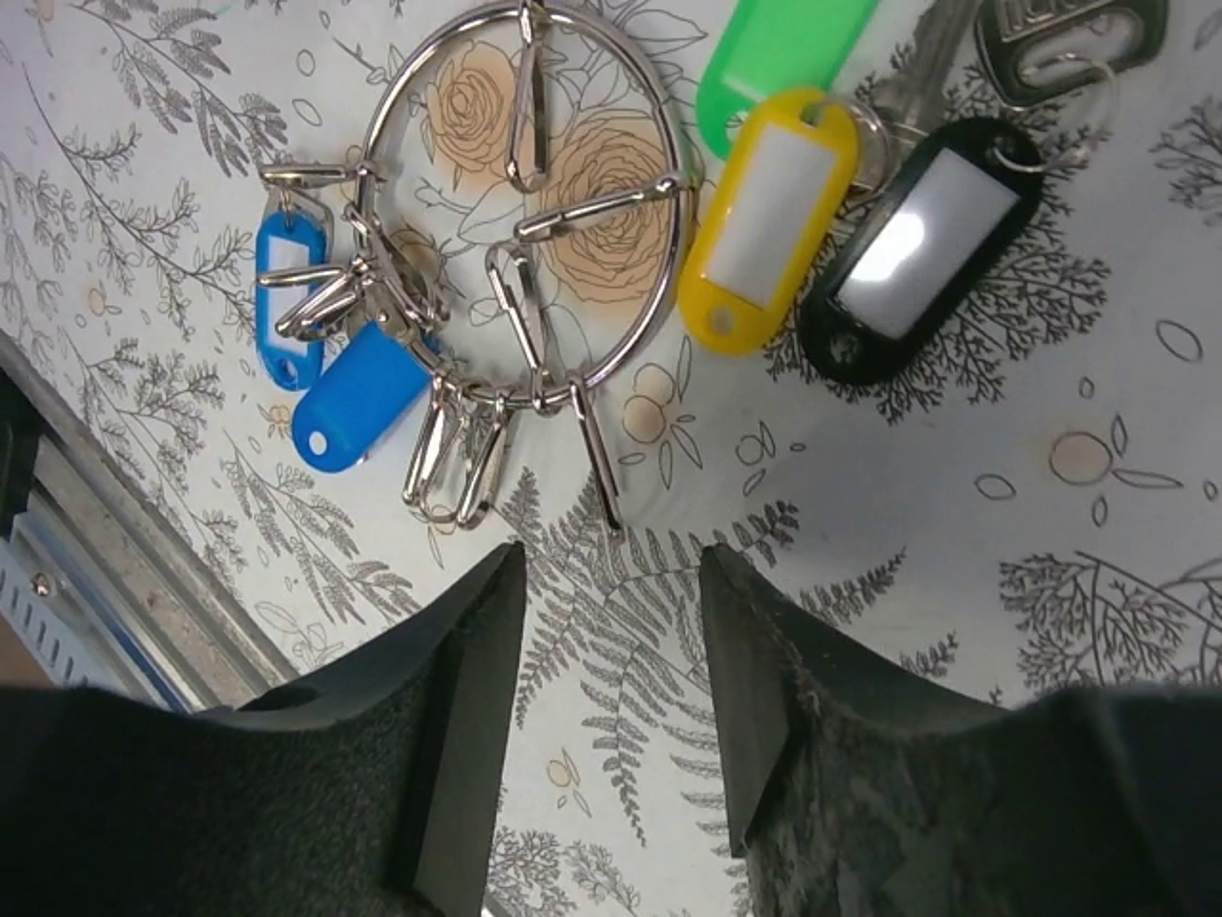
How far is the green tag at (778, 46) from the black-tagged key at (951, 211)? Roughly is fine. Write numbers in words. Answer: Four centimetres
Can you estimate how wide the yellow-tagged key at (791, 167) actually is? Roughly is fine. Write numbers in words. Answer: Two centimetres
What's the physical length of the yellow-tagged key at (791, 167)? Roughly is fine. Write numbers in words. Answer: Five centimetres
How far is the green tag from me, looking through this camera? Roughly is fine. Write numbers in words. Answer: Thirteen centimetres
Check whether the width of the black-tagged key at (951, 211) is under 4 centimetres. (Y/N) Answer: Y
